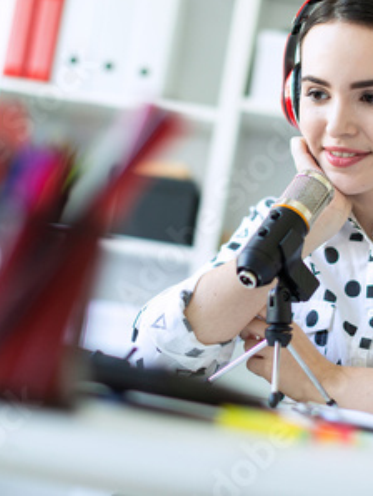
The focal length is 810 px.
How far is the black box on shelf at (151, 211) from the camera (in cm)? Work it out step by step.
Edge pixels: (113, 228), (193, 241)
True size ≈ 22.9 cm
Size in the image = sqrt((193 - 113)^2 + (241 - 228)^2) = 81 px
Distance from the camera = focal length * true size / size in the image = 810 * 22.9 / 81 = 229.0 cm
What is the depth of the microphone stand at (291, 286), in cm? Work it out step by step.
Edge pixels: (252, 235), (274, 407)
True size ≈ 17.8 cm
Size in the image = sqrt((274 - 252)^2 + (407 - 235)^2) = 173 px
Distance from the camera = focal length * true size / size in the image = 810 * 17.8 / 173 = 83.3 cm
